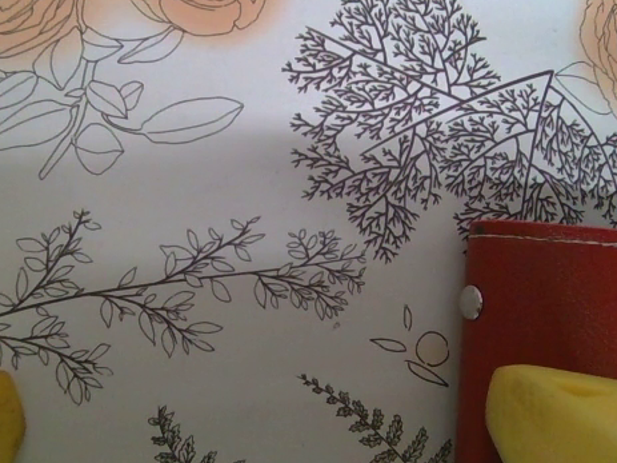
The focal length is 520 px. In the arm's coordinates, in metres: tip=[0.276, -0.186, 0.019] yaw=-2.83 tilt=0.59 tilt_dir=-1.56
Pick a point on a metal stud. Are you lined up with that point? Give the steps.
Metal stud: at (471, 302)
Going straight down, the gripper lands at: (262, 377)
Offset right in the picture ≈ 0.041 m
Offset up in the picture ≈ 0.013 m
Picture right, in the arm's axes = (cos(yaw), sin(yaw)) = (cos(-2.83), sin(-2.83)) = (-0.952, -0.307)
Picture up, in the arm's axes = (-sin(yaw), cos(yaw)) = (0.307, -0.952)
Move = offset right · picture right + offset up · picture up = 0.041 · (-0.952, -0.307) + 0.013 · (0.307, -0.952) = (-0.035, -0.025) m
Goal = tip + move = (0.276, -0.186) + (-0.035, -0.025) = (0.241, -0.211) m
Distance to move = √((-0.035)² + (-0.025)²) = 0.043 m
Lined up (within 0.02 m)? 0.043 ≥ 0.02, so no
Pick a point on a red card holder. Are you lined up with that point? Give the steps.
Red card holder: at (577, 299)
Going straight down, the gripper lands at: (262, 377)
Offset right in the picture ≈ 0.057 m
Offset up in the picture ≈ 0.014 m
Picture right, in the arm's axes = (cos(yaw), sin(yaw)) = (cos(-2.83), sin(-2.83)) = (-0.952, -0.307)
Picture up, in the arm's axes = (-sin(yaw), cos(yaw)) = (0.307, -0.952)
Move = offset right · picture right + offset up · picture up = 0.057 · (-0.952, -0.307) + 0.014 · (0.307, -0.952) = (-0.050, -0.031) m
Goal = tip + move = (0.276, -0.186) + (-0.050, -0.031) = (0.226, -0.217) m
Distance to move = √((-0.050)² + (-0.031)²) = 0.059 m
Lined up (within 0.02 m)? 0.059 ≥ 0.02, so no
